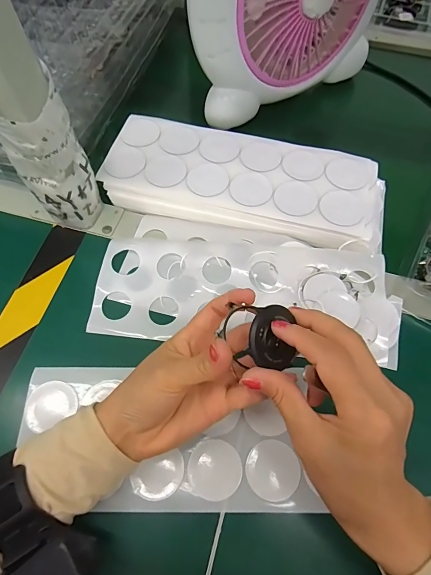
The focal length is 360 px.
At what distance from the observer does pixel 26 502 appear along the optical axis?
22.4 cm

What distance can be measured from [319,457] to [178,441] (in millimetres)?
95

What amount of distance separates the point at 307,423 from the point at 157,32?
0.558 m

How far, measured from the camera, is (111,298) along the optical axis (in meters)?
0.349

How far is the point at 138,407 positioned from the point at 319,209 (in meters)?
0.251

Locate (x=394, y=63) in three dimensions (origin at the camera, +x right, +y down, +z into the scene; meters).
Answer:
(0.285, -0.356, 0.568)

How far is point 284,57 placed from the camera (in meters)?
0.419

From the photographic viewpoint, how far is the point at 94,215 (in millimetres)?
386

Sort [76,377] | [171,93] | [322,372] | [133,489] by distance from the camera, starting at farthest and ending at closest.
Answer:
[171,93] → [76,377] → [133,489] → [322,372]

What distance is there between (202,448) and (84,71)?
421 mm

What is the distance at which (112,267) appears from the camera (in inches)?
14.25

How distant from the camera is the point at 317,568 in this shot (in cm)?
27.5

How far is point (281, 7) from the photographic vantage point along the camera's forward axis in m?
0.372

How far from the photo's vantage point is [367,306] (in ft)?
1.104

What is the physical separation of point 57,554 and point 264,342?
17.5 centimetres

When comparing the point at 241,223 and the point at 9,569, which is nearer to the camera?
the point at 9,569

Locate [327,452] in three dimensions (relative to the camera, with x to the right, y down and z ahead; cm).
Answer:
(6.2, 9.2, 19.8)

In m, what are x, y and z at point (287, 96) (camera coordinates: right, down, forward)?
(0.094, -0.250, 0.468)

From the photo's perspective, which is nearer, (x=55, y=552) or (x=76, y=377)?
(x=55, y=552)

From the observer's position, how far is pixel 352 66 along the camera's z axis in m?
0.491

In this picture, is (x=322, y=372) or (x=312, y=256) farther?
(x=312, y=256)

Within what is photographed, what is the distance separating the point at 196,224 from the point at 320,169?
143mm

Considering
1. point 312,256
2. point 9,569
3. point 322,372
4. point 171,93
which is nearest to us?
point 322,372
